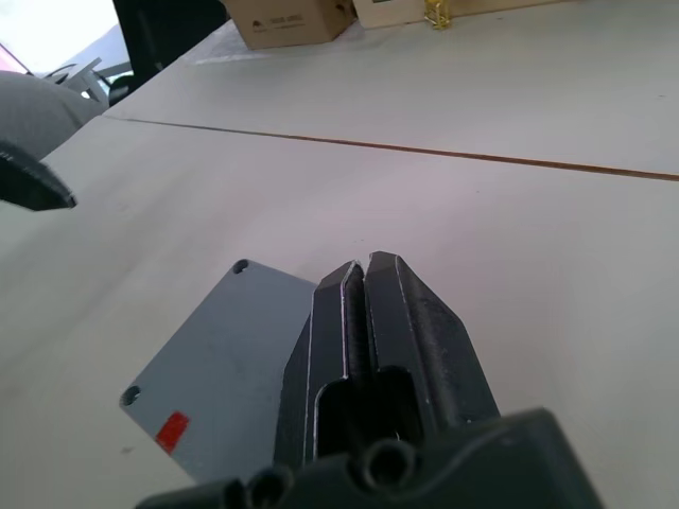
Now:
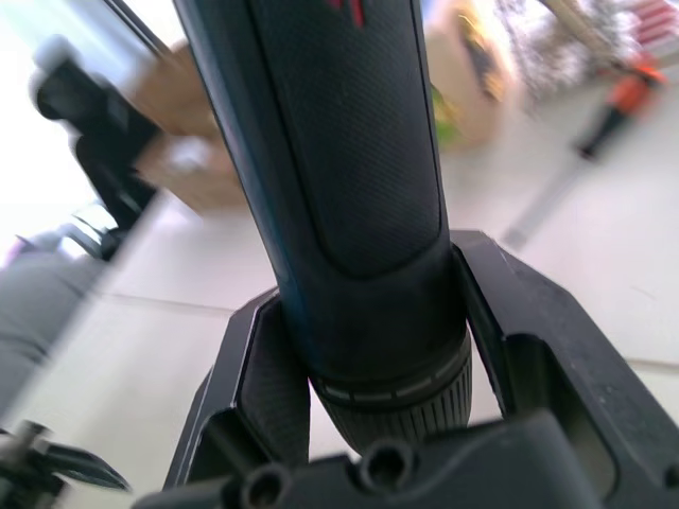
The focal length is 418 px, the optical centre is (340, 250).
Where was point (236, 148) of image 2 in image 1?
moved
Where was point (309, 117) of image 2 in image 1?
moved
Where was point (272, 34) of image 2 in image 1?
moved
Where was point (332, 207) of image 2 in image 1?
moved
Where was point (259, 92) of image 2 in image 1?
moved
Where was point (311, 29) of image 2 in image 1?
moved
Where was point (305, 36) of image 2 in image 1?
moved
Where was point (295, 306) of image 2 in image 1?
on the gripper
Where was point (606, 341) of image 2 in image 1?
on the gripper
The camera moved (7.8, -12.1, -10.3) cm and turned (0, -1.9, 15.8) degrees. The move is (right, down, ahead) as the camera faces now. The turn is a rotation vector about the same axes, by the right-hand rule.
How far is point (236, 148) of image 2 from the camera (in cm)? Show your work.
Same point in image 1: it moved, so can't triangulate
Estimated depth ≈ 6.4 cm
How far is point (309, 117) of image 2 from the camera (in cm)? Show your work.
Same point in image 1: it moved, so can't triangulate
Estimated depth ≈ 5.8 cm
